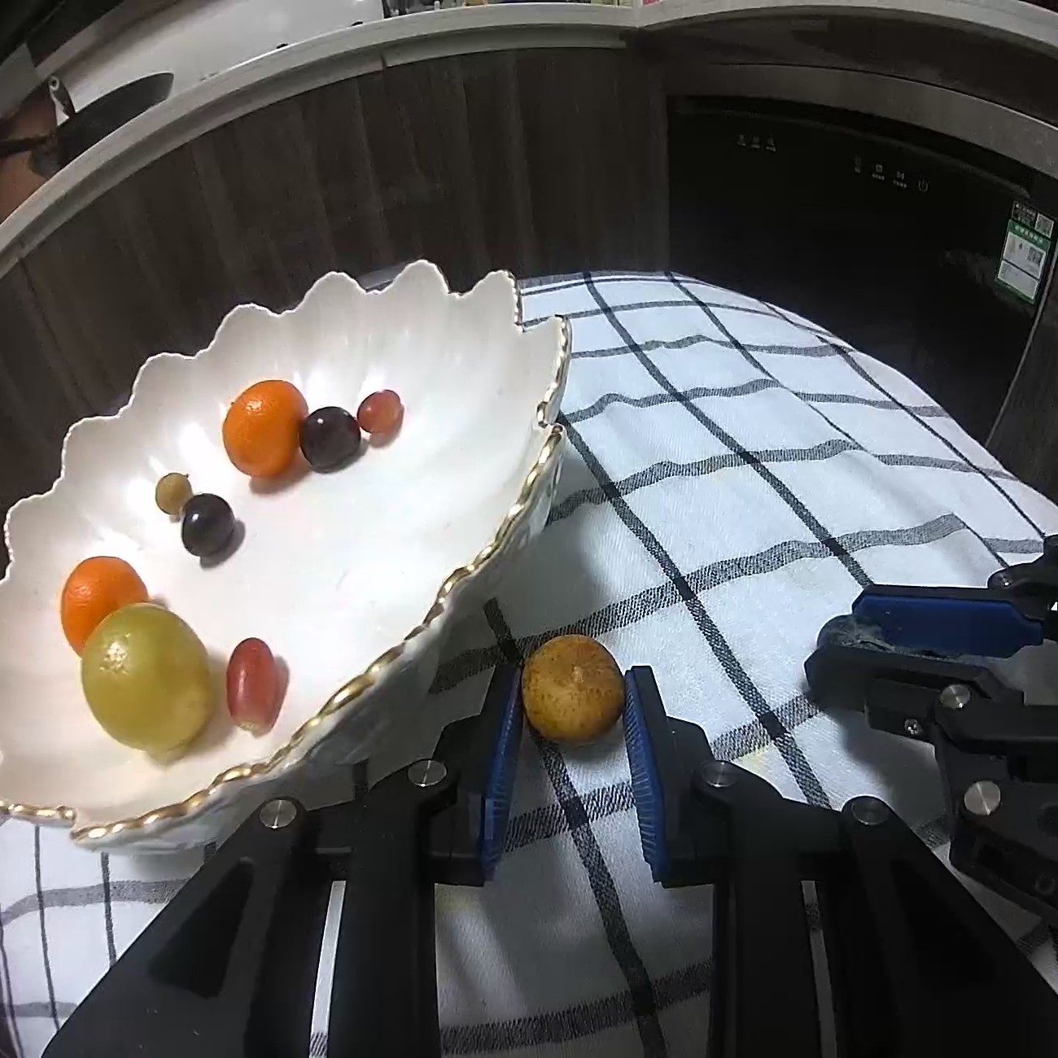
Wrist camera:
**Question:** Estimate, in the real 3D scene, the distance from the white scalloped bowl at (x=354, y=567) to the blueberry at (x=326, y=435). (Unit: cm) Digits only.
**Answer:** 6.8

**Question:** How far should the jaws open to grab the small tan fruit at (x=570, y=674), in cm? Digits only.
**Answer:** 2.4

**Question:** Which object lies further away from the lens, the blueberry at (x=326, y=435) or the small tan fruit at (x=570, y=674)?
**Answer:** blueberry

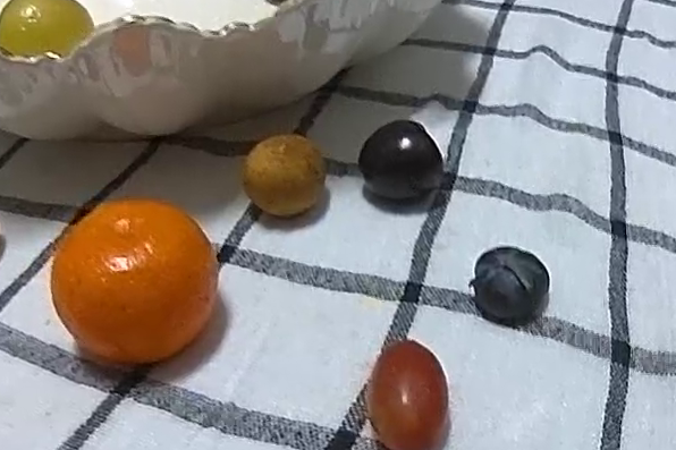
**Question:** Estimate, in the real 3D scene, the distance from the dark cherry at (x=399, y=160) to the green fruit at (x=41, y=22). (Unit: cm) Digits only.
**Answer:** 15.6

**Question:** How far should the jaws open to grab the dark cherry at (x=399, y=160), in cm? Digits only.
**Answer:** 2.6

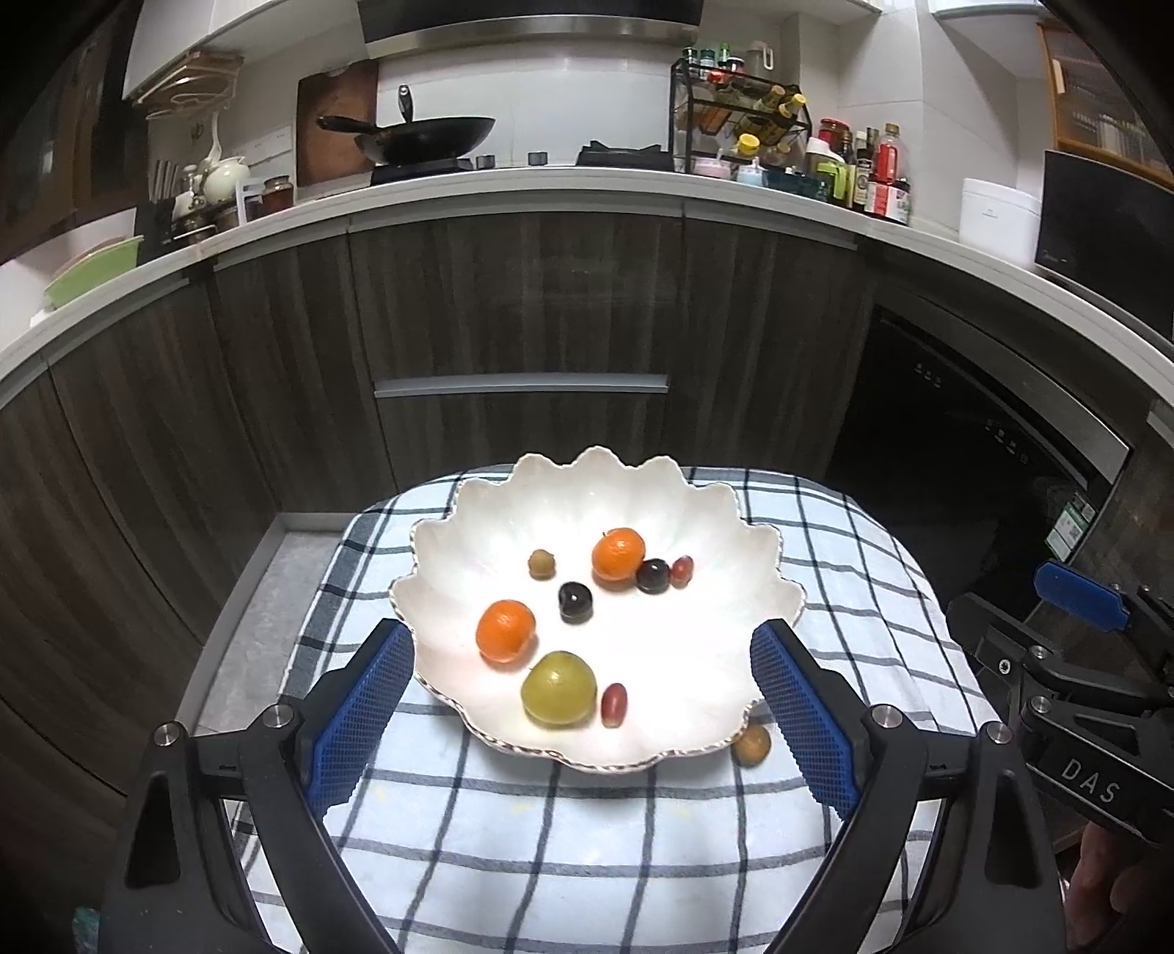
**Question:** Estimate, in the real 3D scene, the distance from the yellow-green fruit at (x=560, y=687) to the white scalloped bowl at (x=679, y=647). (Unit: cm) Digits only.
**Answer:** 11.1

**Question:** How far should the jaws open to grab the brown-orange round fruit at (x=507, y=624), in cm? Digits only.
**Answer:** 3.5

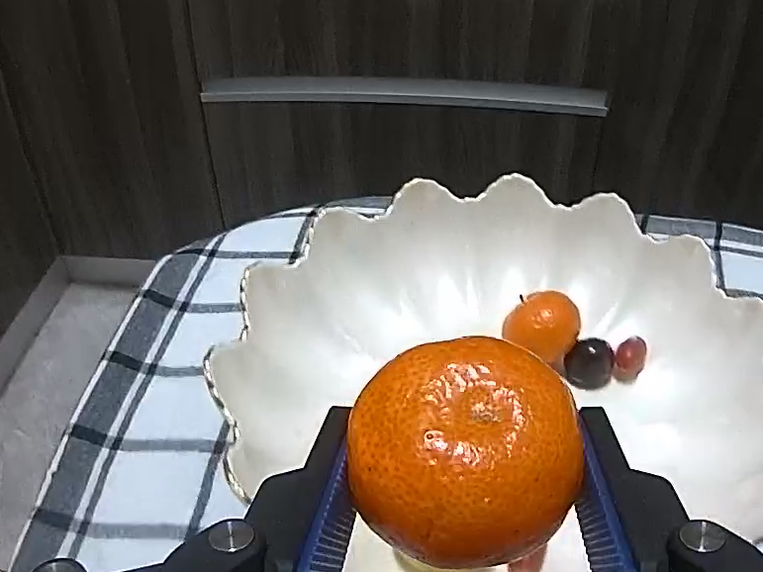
**Question:** Estimate, in the real 3D scene, the distance from the white scalloped bowl at (x=441, y=266) to the large orange mandarin at (x=463, y=440). (Unit: cm) Digits only.
**Answer:** 28.3

**Question:** How far should the jaws open to grab the large orange mandarin at (x=463, y=440), in cm? Digits only.
**Answer:** 4.1

